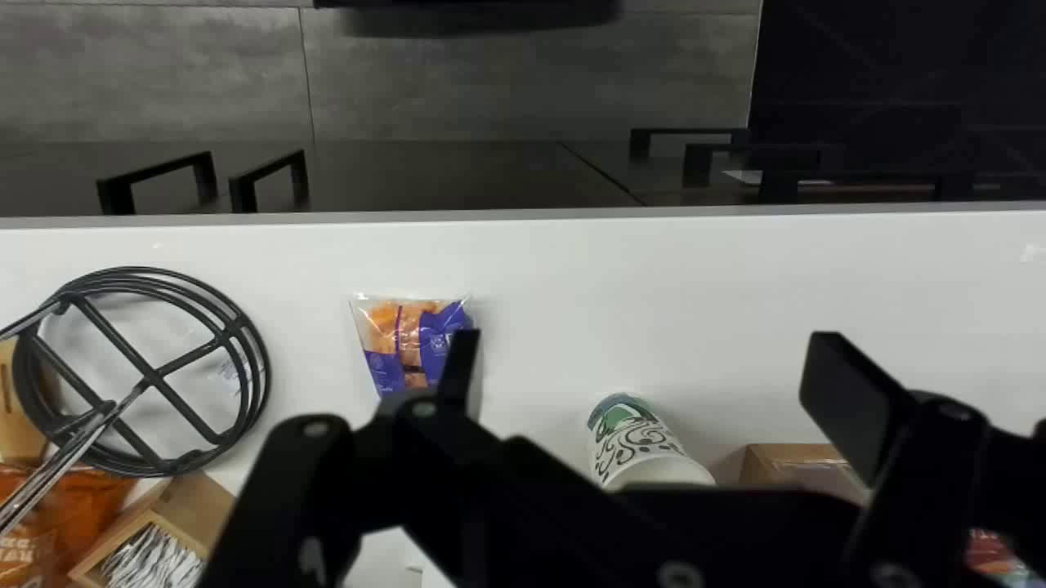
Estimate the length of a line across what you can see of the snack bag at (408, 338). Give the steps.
True size ≈ 8.7 cm
Opposite edges: (361, 350), (474, 323)
Size in the image = sqrt((474 - 361)^2 + (350 - 323)^2) = 116 px
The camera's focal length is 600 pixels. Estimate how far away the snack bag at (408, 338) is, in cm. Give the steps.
Depth = focal length * true size / size in the image = 600 * 8.7 / 116 = 45.0 cm
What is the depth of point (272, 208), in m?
0.58
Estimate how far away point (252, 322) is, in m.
0.46
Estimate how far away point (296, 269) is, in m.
0.45
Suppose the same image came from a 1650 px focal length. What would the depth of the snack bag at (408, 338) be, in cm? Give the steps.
Depth = focal length * true size / size in the image = 1650 * 8.7 / 116 = 123.7 cm
